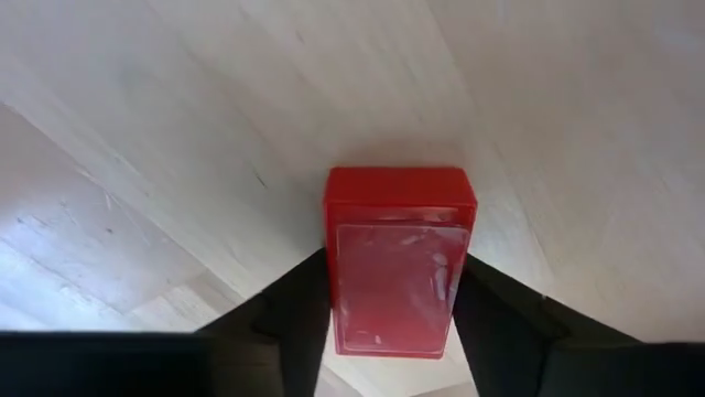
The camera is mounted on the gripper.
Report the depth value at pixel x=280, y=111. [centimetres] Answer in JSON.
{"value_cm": 8.7}
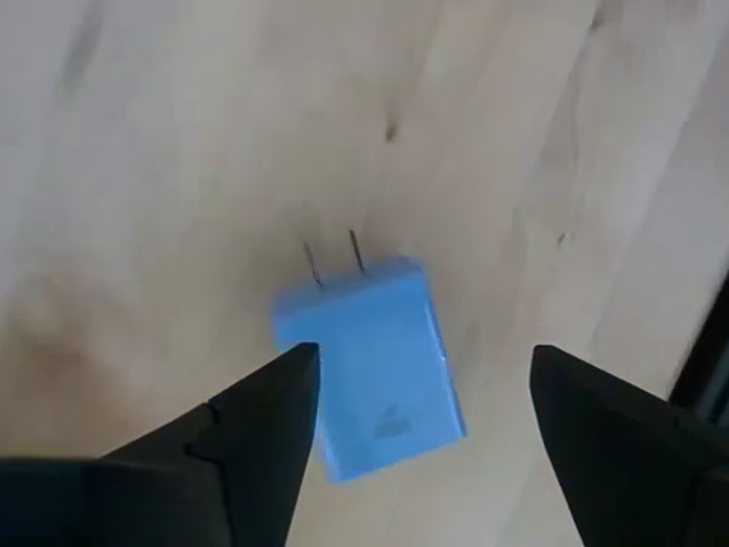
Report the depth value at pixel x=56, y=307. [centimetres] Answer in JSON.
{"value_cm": 15.3}
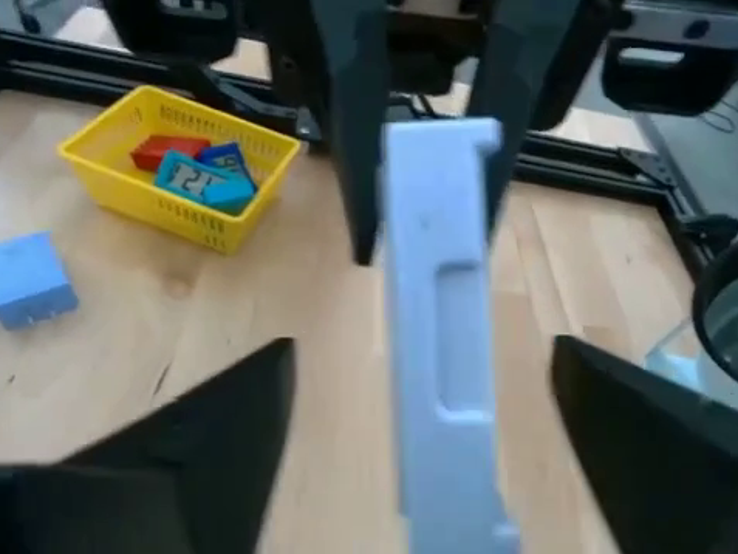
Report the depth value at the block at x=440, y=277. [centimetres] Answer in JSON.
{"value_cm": 7.4}
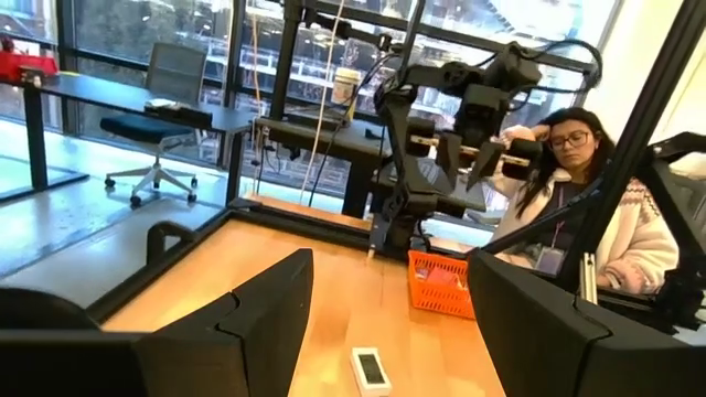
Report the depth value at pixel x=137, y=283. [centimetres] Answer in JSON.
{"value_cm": 49.3}
